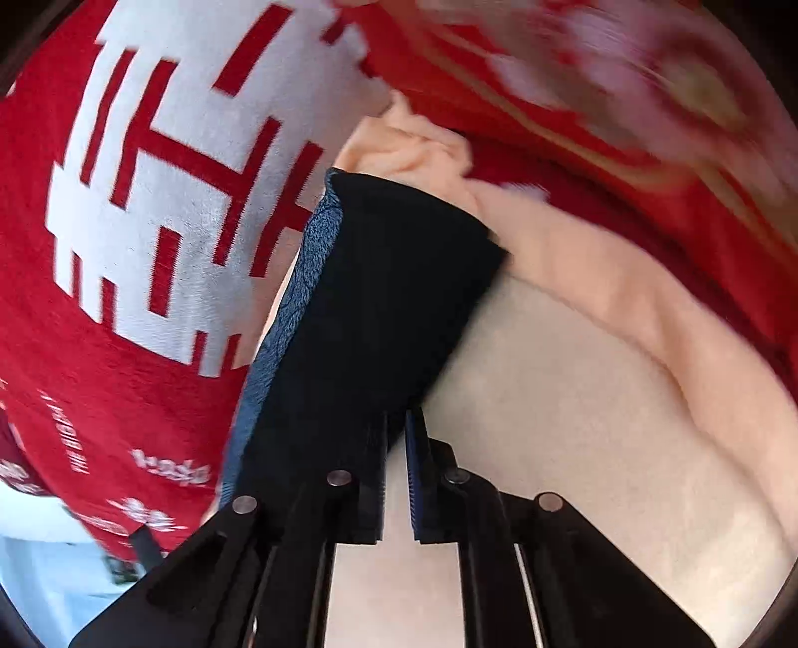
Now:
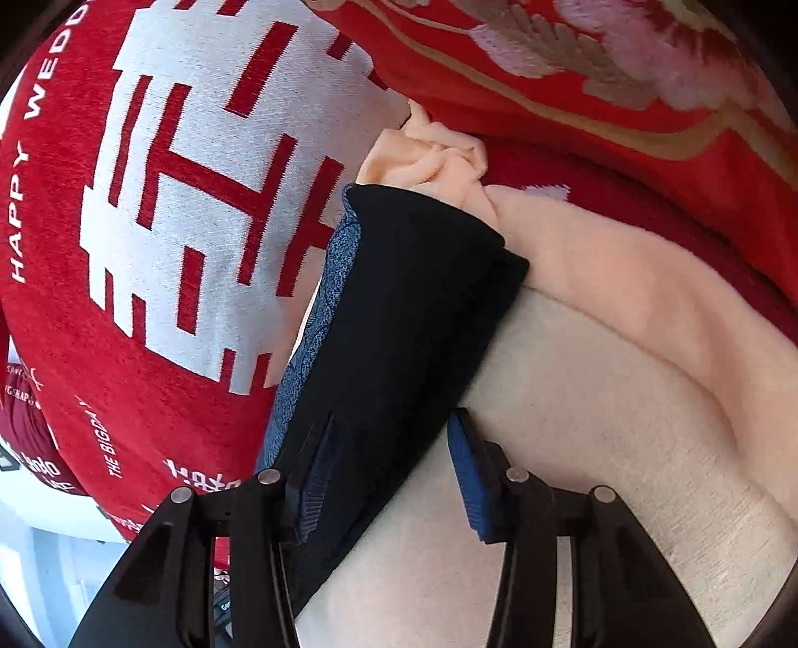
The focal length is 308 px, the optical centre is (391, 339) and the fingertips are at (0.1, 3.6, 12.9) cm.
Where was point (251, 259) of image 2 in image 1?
[227, 240]
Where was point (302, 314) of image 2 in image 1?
[274, 294]
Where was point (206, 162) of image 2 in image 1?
[188, 141]
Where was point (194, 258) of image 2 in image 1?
[169, 239]
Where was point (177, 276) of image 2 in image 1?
[151, 258]
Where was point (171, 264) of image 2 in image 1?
[145, 246]
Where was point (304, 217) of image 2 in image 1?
[282, 199]
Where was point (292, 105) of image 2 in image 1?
[280, 88]
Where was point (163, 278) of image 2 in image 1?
[136, 260]
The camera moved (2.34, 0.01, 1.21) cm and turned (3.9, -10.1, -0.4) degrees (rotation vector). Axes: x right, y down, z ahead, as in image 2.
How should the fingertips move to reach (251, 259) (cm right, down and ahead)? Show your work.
In image 1: (227, 240)
Lens distortion: too large to triangulate
Estimated depth ≈ 23.6 cm
Right of the camera ≈ -11.9 cm
Down from the camera ≈ -6.8 cm
Offset = (right, down, depth) − fingertips = (-11.9, -6.8, 23.6) − (0.1, 3.6, 12.9) = (-12.0, -10.4, 10.7) cm
Is that point where the fingertips would close? no
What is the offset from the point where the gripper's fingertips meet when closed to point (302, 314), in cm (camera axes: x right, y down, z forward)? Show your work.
In image 1: (274, 294)
Lens distortion: too large to triangulate
Estimated depth ≈ 28.8 cm
Right of the camera ≈ -8.6 cm
Down from the camera ≈ -2.5 cm
Offset = (right, down, depth) − fingertips = (-8.6, -2.5, 28.8) − (0.1, 3.6, 12.9) = (-8.7, -6.1, 15.9) cm
Is that point where the fingertips would close? no
